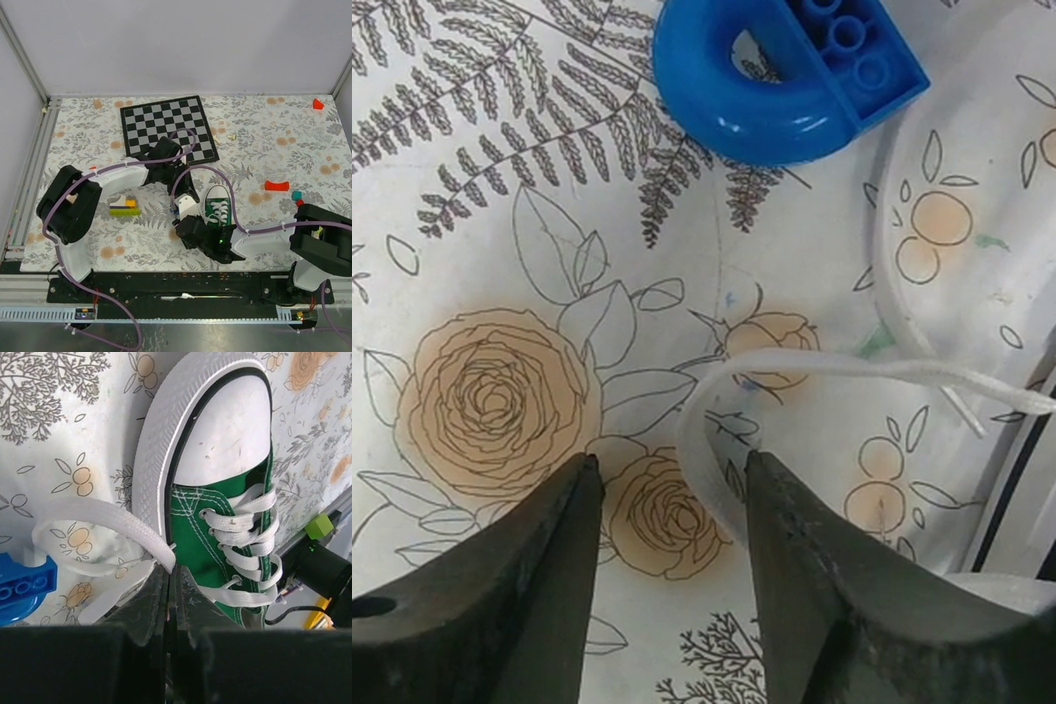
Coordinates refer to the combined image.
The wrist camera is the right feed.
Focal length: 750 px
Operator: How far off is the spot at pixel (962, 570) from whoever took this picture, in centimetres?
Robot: Approx. 15.5 centimetres
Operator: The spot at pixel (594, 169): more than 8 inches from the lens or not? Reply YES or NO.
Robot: NO
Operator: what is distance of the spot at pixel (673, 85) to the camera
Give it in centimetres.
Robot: Approx. 14.4 centimetres
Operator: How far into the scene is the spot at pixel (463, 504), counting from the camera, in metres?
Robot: Approx. 0.149 metres
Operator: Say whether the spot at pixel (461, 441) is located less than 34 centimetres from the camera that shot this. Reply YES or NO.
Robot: YES
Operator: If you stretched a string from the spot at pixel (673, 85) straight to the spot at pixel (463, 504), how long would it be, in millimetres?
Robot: Approx. 93 millimetres
